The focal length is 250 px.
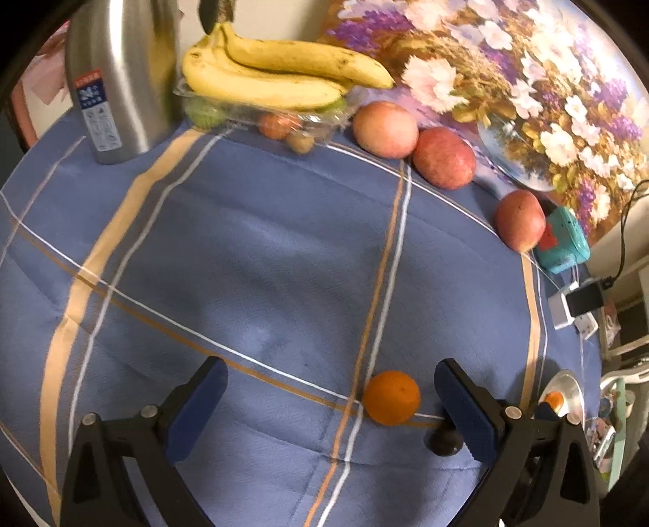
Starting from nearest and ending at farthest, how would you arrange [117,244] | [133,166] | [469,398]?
1. [469,398]
2. [117,244]
3. [133,166]

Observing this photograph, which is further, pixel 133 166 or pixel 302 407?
pixel 133 166

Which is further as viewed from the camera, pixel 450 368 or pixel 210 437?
pixel 210 437

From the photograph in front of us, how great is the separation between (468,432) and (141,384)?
183mm

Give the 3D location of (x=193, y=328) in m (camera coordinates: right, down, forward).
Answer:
(-0.088, 0.028, 0.144)

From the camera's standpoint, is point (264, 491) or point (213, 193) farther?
point (213, 193)

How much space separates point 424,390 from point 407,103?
0.317 m

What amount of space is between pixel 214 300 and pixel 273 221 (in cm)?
7.5

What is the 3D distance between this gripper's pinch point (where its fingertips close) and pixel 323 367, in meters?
0.034

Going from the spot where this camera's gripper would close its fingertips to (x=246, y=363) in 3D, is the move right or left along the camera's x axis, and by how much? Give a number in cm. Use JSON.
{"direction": "left", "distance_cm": 5.2}

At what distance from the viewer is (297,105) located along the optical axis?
0.175 m

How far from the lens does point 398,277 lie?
197 mm

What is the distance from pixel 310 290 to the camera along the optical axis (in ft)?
0.572

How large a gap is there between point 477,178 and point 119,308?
0.434 meters

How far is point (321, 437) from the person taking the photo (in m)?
0.141

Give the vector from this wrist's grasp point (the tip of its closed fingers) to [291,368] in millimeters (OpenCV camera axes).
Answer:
(-23, 19, 22)

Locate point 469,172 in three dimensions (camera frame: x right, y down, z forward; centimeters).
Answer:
(15.8, -12.7, 22.7)

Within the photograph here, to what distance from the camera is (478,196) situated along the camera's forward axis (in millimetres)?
284

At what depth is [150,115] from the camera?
0.155 metres

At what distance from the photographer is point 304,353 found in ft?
0.519

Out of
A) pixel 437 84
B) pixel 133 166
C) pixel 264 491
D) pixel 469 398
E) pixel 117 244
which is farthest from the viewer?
pixel 437 84

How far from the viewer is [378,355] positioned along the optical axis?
0.171 m

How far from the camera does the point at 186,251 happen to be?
0.159 meters

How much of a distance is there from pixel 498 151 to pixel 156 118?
1.364ft

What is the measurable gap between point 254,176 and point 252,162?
0.064 ft

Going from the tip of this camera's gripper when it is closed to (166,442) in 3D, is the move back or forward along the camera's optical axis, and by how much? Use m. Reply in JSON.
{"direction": "back", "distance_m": 0.078}

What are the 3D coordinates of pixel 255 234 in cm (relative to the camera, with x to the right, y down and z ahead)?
(-5.5, -3.8, 17.8)
